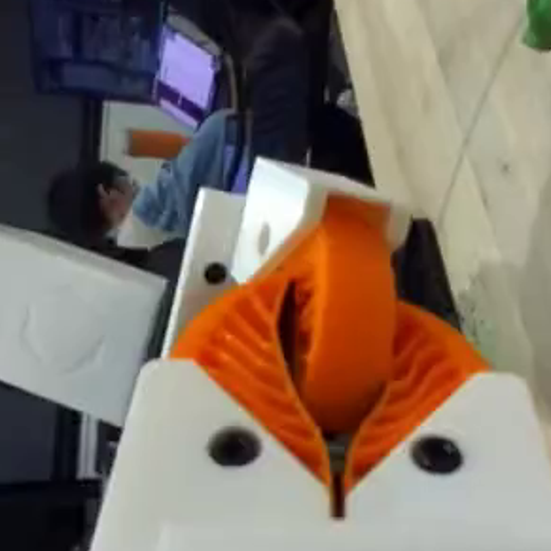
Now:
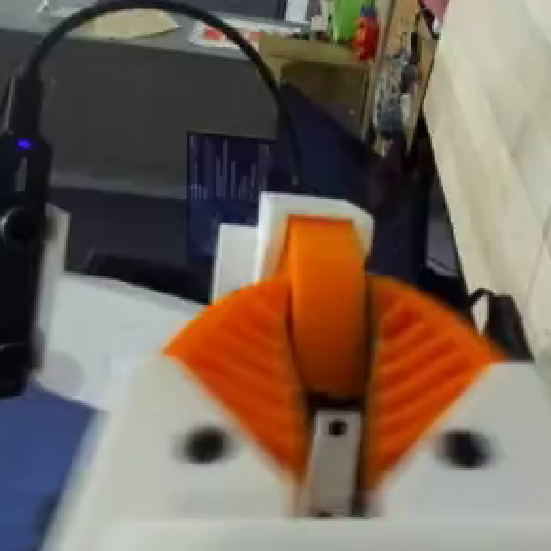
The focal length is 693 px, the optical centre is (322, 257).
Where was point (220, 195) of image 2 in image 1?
out of view
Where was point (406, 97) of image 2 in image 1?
out of view
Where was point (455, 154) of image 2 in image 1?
[363, 21]
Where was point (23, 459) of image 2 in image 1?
out of view
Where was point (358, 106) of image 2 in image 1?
out of view
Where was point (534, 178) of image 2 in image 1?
[466, 99]
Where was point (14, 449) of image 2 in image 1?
out of view
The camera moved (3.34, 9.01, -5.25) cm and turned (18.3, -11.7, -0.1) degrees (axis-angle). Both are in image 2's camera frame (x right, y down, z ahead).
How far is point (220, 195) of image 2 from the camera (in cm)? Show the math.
Same point in image 1: out of view, so can't triangulate
Estimated depth: about 180.3 cm
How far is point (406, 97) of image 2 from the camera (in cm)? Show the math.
Same point in image 1: out of view, so can't triangulate
Estimated depth: about 118.1 cm
